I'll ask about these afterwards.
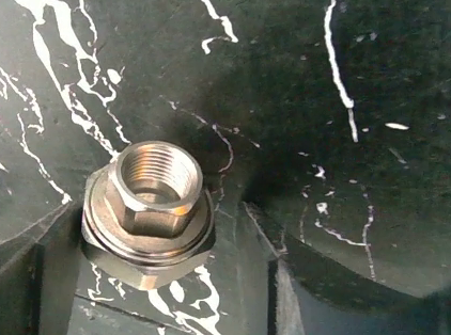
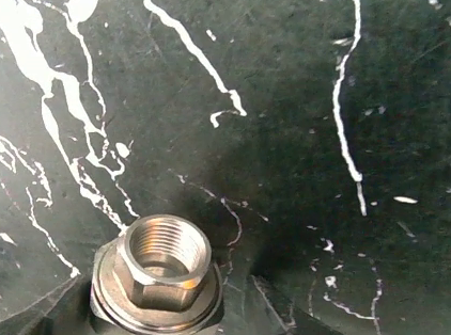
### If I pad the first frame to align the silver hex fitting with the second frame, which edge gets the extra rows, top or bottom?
top

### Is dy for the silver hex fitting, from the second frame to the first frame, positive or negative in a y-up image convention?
positive

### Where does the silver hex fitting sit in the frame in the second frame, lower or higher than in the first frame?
lower

